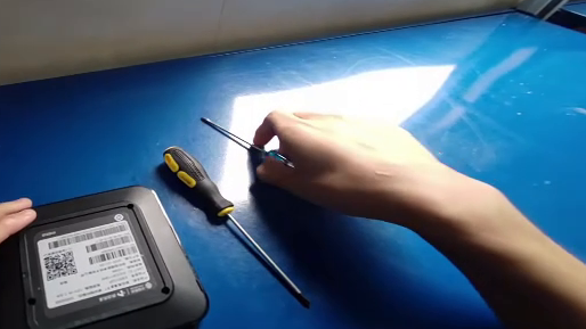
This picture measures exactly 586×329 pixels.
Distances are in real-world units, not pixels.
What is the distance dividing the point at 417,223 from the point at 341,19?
0.416 m

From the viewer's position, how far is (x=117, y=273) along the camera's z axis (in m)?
0.199

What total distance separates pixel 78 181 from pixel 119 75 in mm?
181

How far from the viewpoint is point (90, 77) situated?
0.334 metres

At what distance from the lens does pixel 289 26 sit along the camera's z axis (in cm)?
47.8

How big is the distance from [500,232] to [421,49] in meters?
0.375

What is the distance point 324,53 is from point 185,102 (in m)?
0.207

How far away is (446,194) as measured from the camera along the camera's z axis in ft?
0.728

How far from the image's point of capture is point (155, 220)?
8.99 inches

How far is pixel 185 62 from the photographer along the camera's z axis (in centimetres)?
39.8

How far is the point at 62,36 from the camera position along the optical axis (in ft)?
0.954

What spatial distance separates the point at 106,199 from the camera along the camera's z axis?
227 millimetres

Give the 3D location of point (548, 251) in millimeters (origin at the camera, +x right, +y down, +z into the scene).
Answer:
(101, 46, 229)

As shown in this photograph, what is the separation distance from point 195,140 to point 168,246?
12.7 cm

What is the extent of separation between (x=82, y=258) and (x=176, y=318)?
65 millimetres

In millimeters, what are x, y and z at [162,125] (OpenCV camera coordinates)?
(-110, -43, 310)

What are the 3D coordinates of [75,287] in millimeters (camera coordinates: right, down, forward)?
(-113, 92, 186)

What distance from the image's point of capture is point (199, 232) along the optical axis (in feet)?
0.834
